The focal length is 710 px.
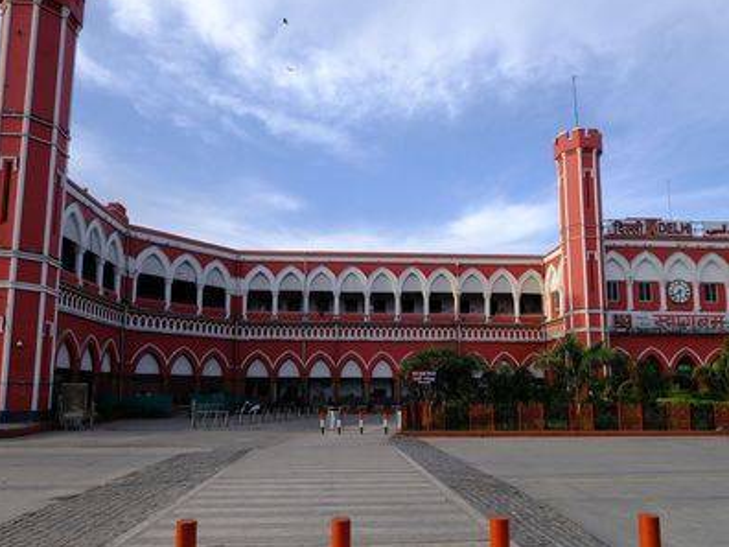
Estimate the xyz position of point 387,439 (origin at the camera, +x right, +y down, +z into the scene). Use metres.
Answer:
(0.73, 5.37, 22.97)

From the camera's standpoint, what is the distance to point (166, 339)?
37.9 meters

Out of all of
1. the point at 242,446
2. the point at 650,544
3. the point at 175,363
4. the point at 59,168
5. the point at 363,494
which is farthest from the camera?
the point at 175,363

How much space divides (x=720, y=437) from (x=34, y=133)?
27161mm

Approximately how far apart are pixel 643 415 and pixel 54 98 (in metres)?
25.0

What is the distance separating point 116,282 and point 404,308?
1799cm

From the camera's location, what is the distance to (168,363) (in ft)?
124

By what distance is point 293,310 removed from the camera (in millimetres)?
43571

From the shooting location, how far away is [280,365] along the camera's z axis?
4131cm

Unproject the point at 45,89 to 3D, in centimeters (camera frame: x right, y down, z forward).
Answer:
(-1212, -698, 2642)

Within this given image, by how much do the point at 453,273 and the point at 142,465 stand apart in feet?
98.9

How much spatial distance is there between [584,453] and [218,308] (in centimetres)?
2706

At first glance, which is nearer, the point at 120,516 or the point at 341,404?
the point at 120,516

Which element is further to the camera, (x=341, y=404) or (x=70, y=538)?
(x=341, y=404)

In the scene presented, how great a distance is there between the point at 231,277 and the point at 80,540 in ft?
114

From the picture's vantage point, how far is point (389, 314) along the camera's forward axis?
42.9 m

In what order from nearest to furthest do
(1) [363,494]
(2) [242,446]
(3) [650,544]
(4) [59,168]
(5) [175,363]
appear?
(3) [650,544] < (1) [363,494] < (2) [242,446] < (4) [59,168] < (5) [175,363]

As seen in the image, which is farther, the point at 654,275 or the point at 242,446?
the point at 654,275

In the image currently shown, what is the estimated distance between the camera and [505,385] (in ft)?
90.5

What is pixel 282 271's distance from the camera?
4282 cm

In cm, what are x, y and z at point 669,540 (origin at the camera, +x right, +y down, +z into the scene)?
(358, 314, 847)

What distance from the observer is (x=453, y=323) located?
1653 inches

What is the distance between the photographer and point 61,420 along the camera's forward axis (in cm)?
2599
